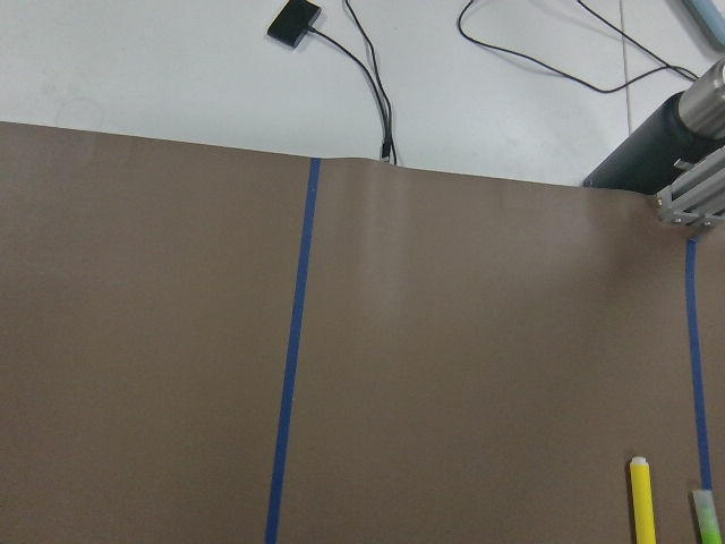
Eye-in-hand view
From the camera's viewpoint, is the point at <571, 219> closer in than the point at <71, 438>?
(A) Yes
(B) No
(B) No
